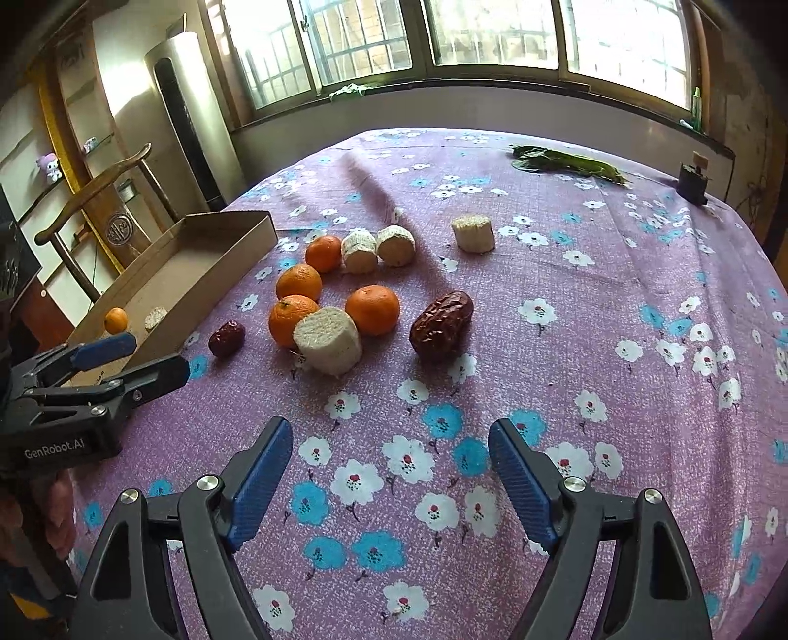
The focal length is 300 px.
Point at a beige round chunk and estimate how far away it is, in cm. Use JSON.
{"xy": [326, 336], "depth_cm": 16.3}
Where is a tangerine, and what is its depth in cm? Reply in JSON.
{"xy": [373, 307], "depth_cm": 18.1}
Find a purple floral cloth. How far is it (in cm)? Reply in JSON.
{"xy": [628, 334], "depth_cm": 15.7}
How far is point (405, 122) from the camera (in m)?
1.11
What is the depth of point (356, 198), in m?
0.35
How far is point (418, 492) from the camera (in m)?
0.13
